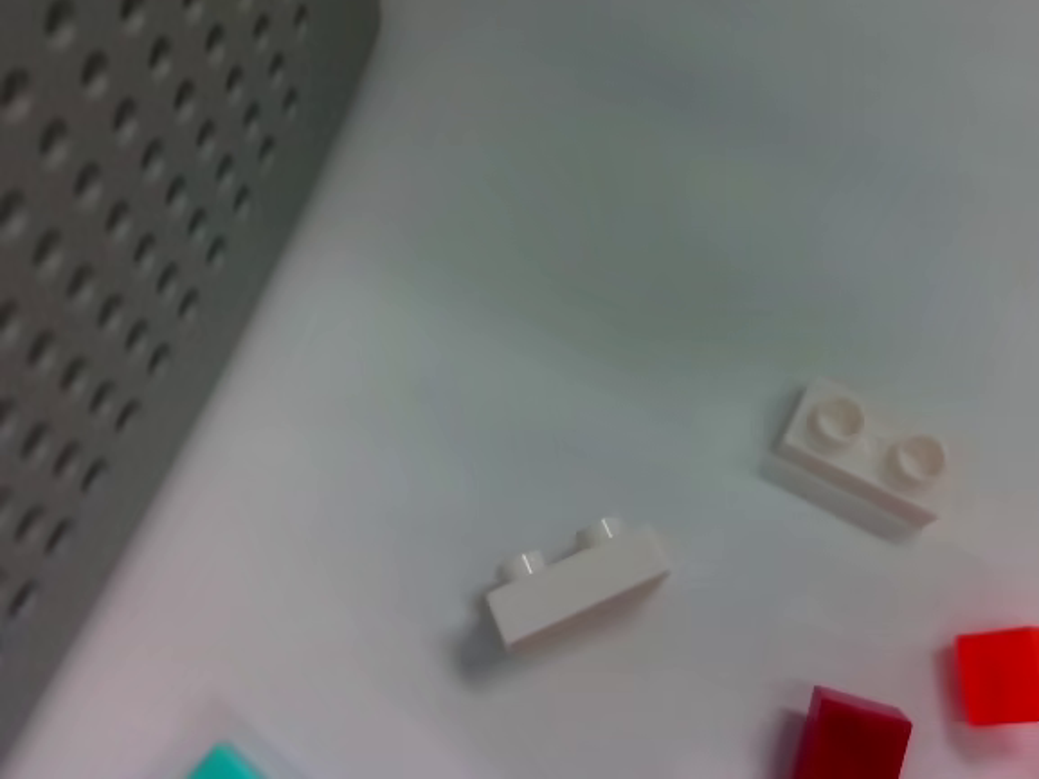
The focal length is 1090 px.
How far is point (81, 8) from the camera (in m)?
0.13
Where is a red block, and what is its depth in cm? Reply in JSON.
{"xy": [1014, 670], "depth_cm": 19.0}
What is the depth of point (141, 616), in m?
0.20
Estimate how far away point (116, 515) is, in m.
0.18
